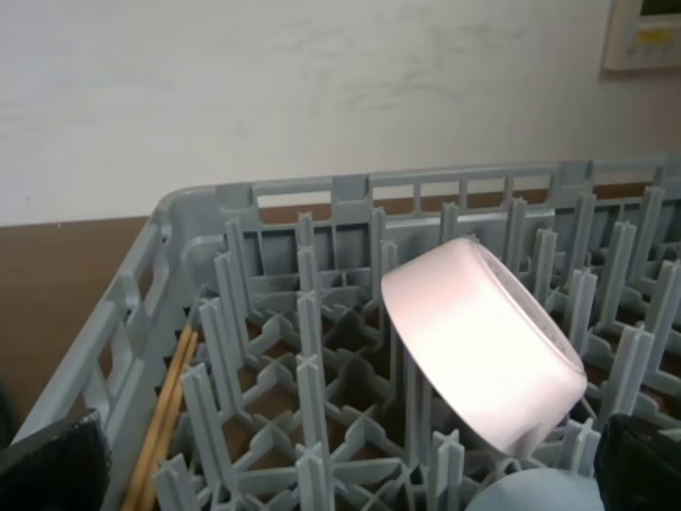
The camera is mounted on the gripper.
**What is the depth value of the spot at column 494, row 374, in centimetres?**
21.8 cm.

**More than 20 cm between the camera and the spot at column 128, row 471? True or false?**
True.

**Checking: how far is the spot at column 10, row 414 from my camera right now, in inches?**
12.7 in.

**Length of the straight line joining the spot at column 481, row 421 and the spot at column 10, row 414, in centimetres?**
29.3 cm.

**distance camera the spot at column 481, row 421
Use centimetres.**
21.7 cm.

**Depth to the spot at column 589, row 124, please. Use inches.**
24.0 in.

